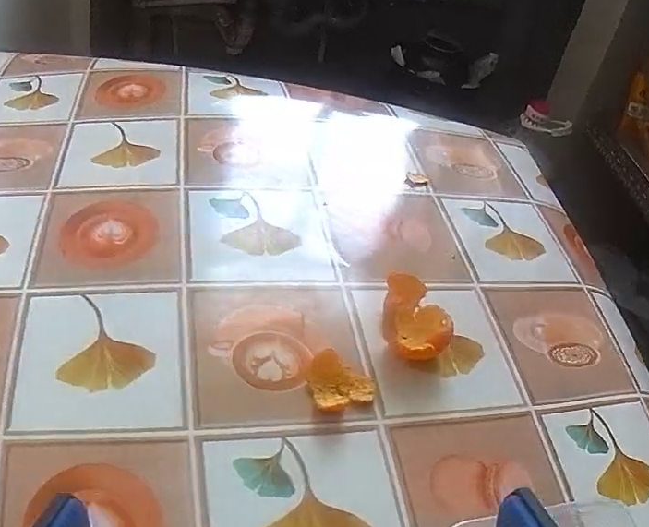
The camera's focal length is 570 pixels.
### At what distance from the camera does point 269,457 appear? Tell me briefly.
It's about 0.262 metres away.

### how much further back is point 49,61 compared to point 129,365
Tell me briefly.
Depth difference is 0.241 metres.

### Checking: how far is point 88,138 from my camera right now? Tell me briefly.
0.429 metres or so.

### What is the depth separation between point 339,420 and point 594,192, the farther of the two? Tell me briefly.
Around 0.857 metres deeper.

